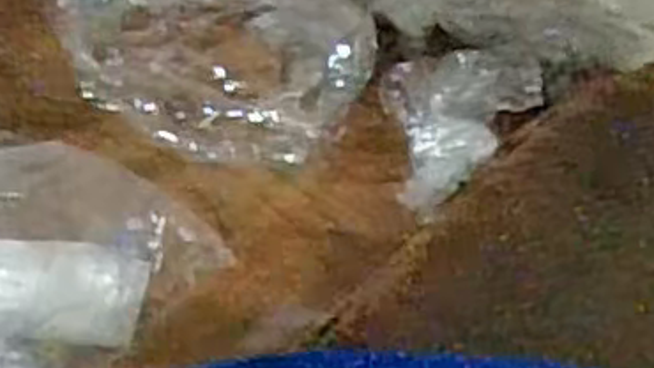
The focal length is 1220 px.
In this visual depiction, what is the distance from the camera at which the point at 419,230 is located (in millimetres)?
701

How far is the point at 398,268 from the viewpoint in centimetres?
69.8

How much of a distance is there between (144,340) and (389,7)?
279 millimetres

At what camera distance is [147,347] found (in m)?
0.668

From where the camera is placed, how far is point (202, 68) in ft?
2.487

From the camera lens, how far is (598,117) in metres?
0.720

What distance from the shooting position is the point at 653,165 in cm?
71.8

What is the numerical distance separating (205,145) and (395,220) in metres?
0.124

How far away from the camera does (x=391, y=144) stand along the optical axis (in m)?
0.740

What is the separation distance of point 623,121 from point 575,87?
0.035 m

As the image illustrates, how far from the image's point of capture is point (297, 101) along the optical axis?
0.744 metres

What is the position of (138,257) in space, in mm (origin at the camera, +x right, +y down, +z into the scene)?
(-108, 42, 698)

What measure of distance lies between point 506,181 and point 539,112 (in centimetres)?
4.9

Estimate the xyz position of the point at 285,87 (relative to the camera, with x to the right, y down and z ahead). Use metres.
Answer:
(-0.026, -0.059, 0.748)

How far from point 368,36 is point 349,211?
105 millimetres

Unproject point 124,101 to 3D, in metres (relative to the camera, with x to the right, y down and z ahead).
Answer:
(-0.124, -0.050, 0.740)

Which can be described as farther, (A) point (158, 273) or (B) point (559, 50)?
(B) point (559, 50)

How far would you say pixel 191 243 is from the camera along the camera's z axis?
2.286 feet

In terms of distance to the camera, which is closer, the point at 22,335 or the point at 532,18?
the point at 22,335

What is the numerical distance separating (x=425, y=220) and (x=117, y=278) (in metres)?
0.179

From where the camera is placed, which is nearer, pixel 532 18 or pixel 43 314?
pixel 43 314
